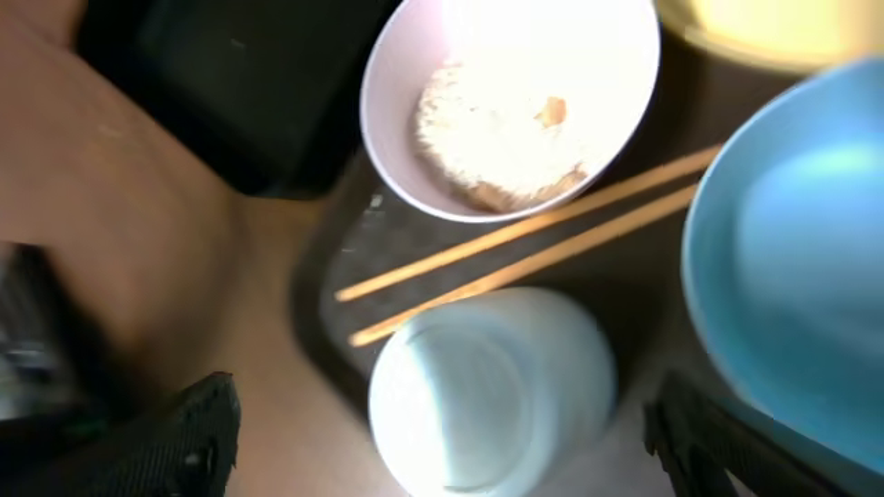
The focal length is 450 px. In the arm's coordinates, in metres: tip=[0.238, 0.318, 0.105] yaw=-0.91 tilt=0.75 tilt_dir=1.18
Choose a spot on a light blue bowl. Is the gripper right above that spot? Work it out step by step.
Light blue bowl: at (783, 232)
Where the gripper would land: (475, 398)
Error right in the picture ≈ 0.091 m
Error up in the picture ≈ 0.055 m
Picture right, in the arm's axes = (cos(yaw), sin(yaw)) = (cos(-0.91), sin(-0.91)) = (0.614, -0.790)
Picture up, in the arm's axes = (-sin(yaw), cos(yaw)) = (0.790, 0.614)
Move = error right · picture right + error up · picture up = 0.091 · (0.614, -0.790) + 0.055 · (0.790, 0.614) = (0.099, -0.038) m
Target = tip + move = (0.238, 0.318) + (0.099, -0.038) = (0.337, 0.280) m
Distance to move = √(0.099² + (-0.038)²) = 0.106 m
Lined up (within 0.02 m)? 0.106 ≥ 0.02, so no
